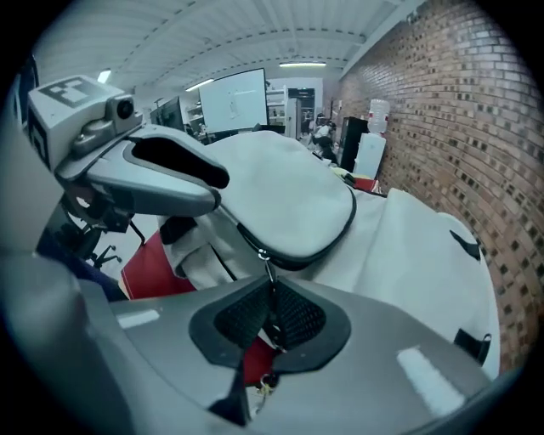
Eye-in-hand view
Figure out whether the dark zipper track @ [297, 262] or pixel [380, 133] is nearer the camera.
the dark zipper track @ [297, 262]
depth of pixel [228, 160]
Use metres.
about 0.208 m
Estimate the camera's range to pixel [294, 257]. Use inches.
about 5.9 in
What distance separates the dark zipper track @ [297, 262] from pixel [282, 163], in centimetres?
about 17.1 cm
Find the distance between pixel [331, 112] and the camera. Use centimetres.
about 320.4 cm
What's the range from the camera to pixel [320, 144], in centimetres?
about 164.6 cm
